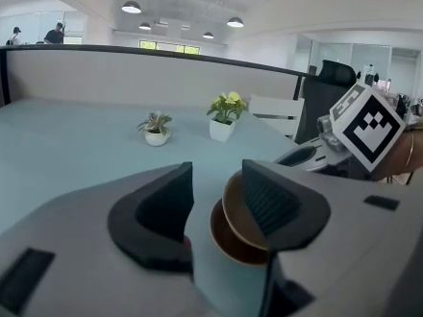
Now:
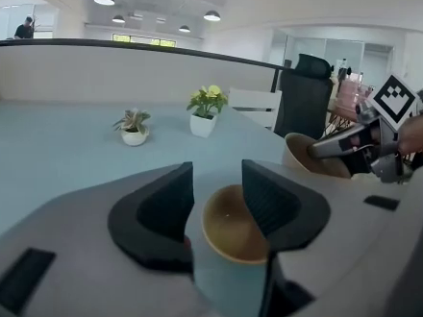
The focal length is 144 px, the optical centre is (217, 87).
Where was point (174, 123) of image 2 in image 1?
[195, 127]
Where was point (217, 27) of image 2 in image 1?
[241, 33]
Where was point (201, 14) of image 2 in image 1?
[224, 21]
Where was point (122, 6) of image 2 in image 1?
[148, 14]
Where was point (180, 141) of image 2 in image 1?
[199, 144]
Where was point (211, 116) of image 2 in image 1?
[229, 122]
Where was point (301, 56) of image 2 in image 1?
[325, 62]
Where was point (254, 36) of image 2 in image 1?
[277, 42]
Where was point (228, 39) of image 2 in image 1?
[251, 45]
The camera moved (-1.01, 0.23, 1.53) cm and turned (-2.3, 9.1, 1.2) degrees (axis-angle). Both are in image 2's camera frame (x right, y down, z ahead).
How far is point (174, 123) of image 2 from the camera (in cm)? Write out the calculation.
Same point in image 1: (195, 127)
Lens distortion: small
Corrected for the turn = (195, 127) rotated by (2.3, -9.1, -1.2) degrees = (172, 123)
Parallax in x = 172 − 174 = -2 px, too small to triangulate
Depth ≈ 48.0 cm
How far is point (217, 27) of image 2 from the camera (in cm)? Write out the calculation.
Same point in image 1: (241, 33)
Lens distortion: small
Corrected for the turn = (241, 33) rotated by (2.3, -9.1, -1.2) degrees = (217, 27)
Parallax in x = 217 − 217 = 0 px, too small to triangulate
Depth ≈ 538.7 cm
